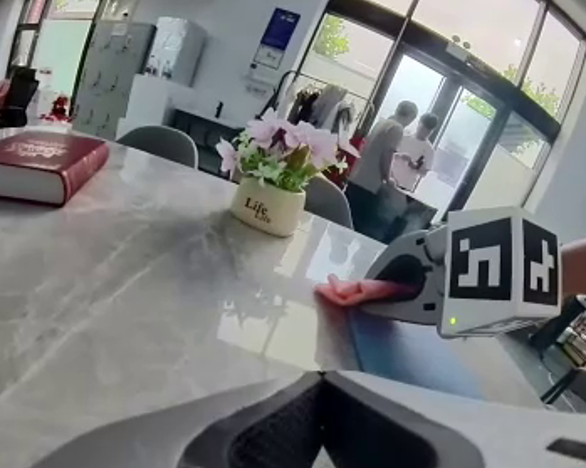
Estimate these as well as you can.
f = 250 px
(1) What's the distance from my viewpoint to the cloth near (356, 294)? Roughly is fine. Spell it out.
Solution: Twenty-five centimetres
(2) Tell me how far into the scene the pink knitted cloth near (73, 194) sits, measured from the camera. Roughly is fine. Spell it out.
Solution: Not in this picture
